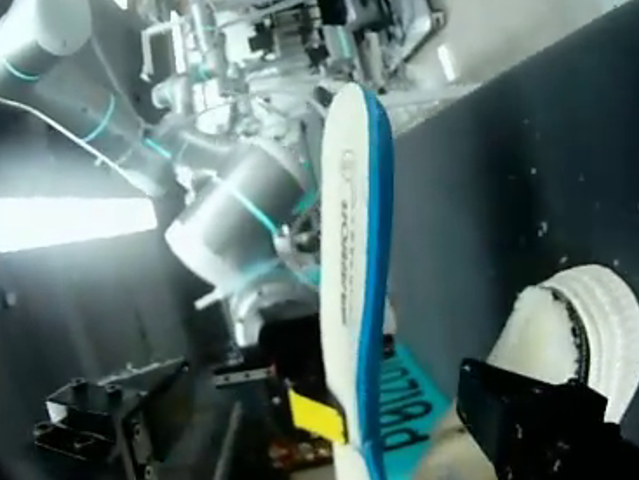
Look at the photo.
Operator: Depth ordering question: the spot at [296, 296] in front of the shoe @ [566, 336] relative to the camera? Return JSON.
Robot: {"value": false}
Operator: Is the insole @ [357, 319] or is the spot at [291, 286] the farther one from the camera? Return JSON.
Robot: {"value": "spot at [291, 286]"}
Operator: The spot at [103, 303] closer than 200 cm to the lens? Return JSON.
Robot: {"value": false}
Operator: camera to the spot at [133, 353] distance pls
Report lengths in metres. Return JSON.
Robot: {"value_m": 3.606}
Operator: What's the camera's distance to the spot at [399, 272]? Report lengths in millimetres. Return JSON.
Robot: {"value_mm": 672}
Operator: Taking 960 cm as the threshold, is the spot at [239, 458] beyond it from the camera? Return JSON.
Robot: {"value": false}
